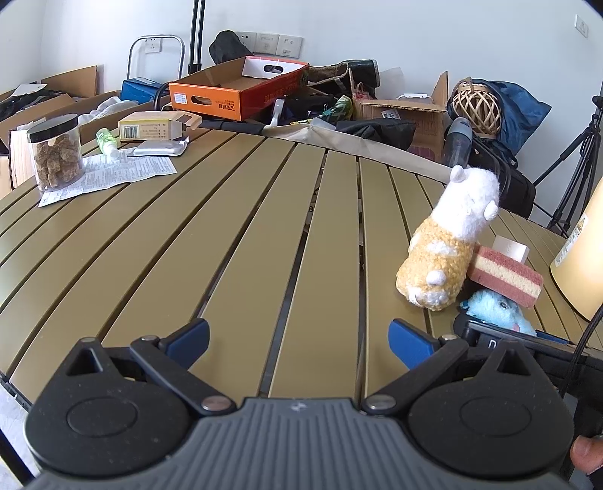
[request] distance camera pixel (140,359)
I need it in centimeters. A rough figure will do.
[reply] 7 cm
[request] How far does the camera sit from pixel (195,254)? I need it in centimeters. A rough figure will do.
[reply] 24 cm
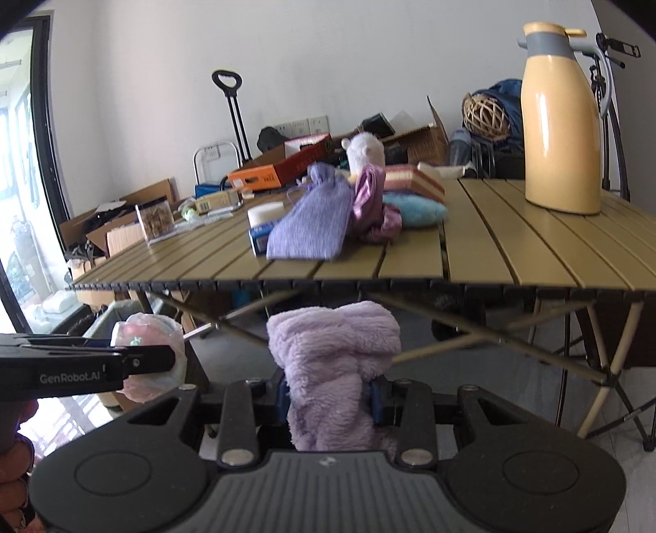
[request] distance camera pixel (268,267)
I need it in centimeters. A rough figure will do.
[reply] 31 cm
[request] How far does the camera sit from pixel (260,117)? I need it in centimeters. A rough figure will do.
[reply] 124 cm
